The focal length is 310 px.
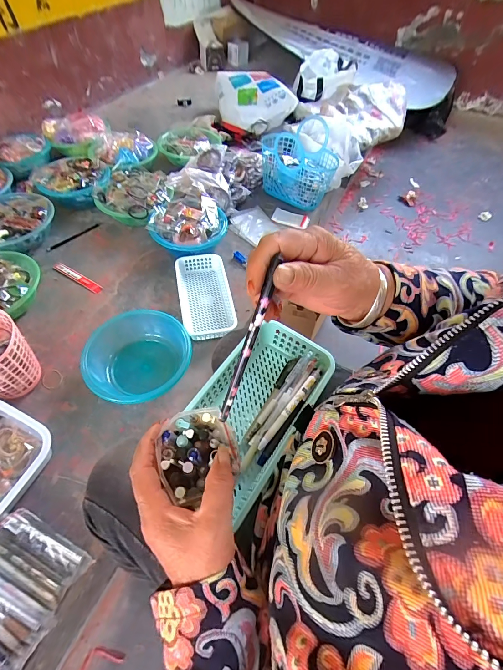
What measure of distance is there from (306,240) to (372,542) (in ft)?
0.633

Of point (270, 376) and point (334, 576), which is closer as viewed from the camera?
point (334, 576)

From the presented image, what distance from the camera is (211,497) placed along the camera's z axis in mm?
230

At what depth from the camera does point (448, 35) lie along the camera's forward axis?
6.223 feet

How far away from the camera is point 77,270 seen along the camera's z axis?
90.2 centimetres

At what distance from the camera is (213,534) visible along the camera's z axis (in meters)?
0.219

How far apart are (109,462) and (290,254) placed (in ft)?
1.142

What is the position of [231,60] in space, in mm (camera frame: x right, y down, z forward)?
(-145, -1959, 2217)

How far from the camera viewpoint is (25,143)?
1160 millimetres

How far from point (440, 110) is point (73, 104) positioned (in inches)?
80.55

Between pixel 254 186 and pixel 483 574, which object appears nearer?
pixel 483 574

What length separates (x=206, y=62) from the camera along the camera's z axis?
2.127 meters

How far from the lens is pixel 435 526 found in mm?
119

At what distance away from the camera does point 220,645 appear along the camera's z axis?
0.206 m

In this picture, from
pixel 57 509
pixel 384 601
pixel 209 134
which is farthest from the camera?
pixel 209 134

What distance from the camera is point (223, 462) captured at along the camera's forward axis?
248 millimetres

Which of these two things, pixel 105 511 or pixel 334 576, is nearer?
pixel 334 576

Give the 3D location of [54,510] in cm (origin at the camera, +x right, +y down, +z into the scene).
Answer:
(-36.2, 32.3, 57.0)

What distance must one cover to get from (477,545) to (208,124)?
5.502 feet

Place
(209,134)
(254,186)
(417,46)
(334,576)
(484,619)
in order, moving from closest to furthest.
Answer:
(484,619)
(334,576)
(254,186)
(209,134)
(417,46)

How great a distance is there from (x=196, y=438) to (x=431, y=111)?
2.365 meters

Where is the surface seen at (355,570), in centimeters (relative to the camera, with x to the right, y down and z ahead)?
(5.3, 12.1, 15.9)

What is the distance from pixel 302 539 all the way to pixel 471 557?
0.109 metres
